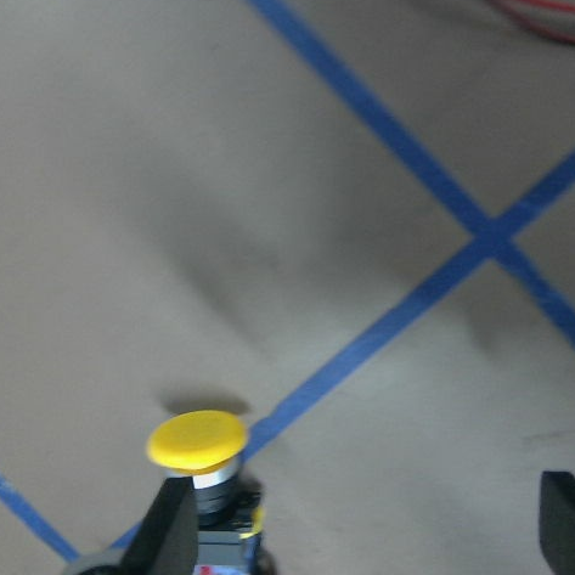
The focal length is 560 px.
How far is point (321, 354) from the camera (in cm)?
23.6
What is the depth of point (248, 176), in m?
0.226
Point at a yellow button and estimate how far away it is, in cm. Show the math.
Position in the image: (196, 441)
Opposite edges: (148, 442), (246, 442)
Apparent span = 246 - 148 = 98 px
Physical span ≈ 3.8 cm
Distance from the camera = focal length · physical span / apparent span = 560 · 3.8 / 98 = 21.7 cm
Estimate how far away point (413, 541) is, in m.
0.246
